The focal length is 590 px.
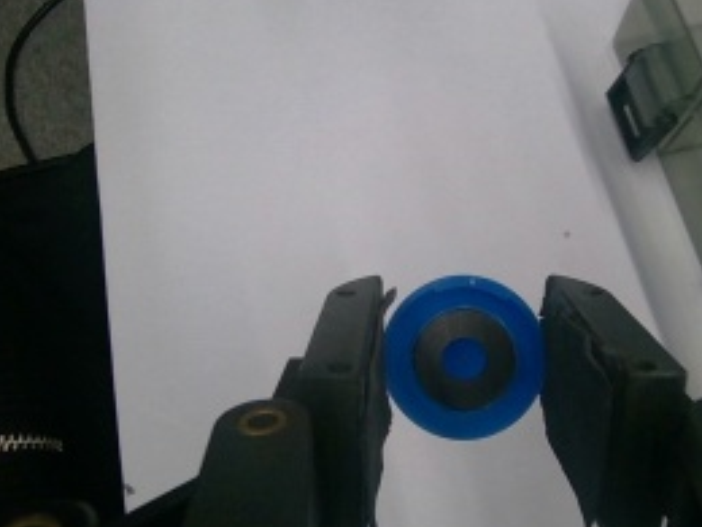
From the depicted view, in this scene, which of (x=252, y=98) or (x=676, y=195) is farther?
(x=252, y=98)

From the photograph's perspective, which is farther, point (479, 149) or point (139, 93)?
point (139, 93)

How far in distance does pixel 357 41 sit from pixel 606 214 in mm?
110

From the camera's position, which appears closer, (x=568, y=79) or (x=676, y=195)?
(x=676, y=195)

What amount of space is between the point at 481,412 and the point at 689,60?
0.133 meters

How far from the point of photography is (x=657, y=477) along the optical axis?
0.221 feet

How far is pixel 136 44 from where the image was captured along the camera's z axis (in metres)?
0.230

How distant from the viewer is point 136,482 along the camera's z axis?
0.589 ft

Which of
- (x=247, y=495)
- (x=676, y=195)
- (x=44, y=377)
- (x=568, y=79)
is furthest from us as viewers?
(x=44, y=377)

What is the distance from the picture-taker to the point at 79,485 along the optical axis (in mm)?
218

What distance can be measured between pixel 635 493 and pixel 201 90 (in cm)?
19.8

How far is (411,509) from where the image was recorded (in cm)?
16.8

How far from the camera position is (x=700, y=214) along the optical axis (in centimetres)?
17.3

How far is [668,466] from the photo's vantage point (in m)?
0.066

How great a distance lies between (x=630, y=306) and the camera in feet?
0.585

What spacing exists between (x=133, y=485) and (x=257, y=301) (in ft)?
0.215

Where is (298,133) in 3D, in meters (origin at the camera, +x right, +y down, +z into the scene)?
(-0.018, -0.045, 0.211)

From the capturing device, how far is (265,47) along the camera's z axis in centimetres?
22.4

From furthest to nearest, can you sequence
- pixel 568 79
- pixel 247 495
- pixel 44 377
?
pixel 44 377 > pixel 568 79 > pixel 247 495

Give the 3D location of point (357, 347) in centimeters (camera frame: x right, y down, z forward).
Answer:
(0.1, 1.1, 7.6)

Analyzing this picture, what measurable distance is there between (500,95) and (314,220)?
80mm

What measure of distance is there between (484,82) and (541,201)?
0.163 feet

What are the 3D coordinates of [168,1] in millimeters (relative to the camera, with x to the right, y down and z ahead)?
(-68, -100, 235)
